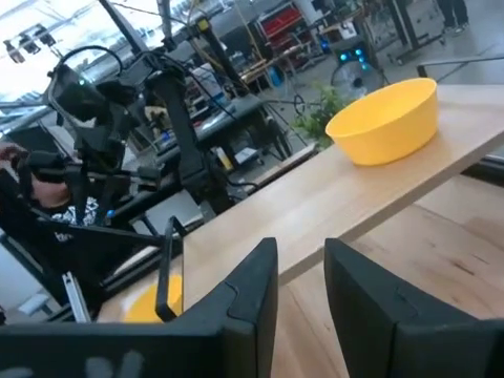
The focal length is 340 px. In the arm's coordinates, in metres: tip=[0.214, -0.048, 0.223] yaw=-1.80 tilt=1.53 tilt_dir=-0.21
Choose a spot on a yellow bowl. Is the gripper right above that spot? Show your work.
Yellow bowl: pixel (384, 126)
Going straight down, the gripper lands: below the image
Gap right in the image ≈ 0.084 m
Gap up in the image ≈ 0.223 m
Image right, in the arm's axes = (cos(yaw), sin(yaw)) = (cos(-1.80), sin(-1.80)) = (-0.227, -0.974)
Image up, in the arm's axes = (-sin(yaw), cos(yaw)) = (0.974, -0.227)
Move = gap right × image right + gap up × image up = 0.084 × (-0.227, -0.974) + 0.223 × (0.974, -0.227) = (0.198, -0.132) m
New position = tip + move = (0.214, -0.048) + (0.198, -0.132) = (0.412, -0.180) m
Distance to move = √(0.198² + (-0.132)²) = 0.238 m
Lined up (within 0.02 m)? 0.238 ≥ 0.02, so no
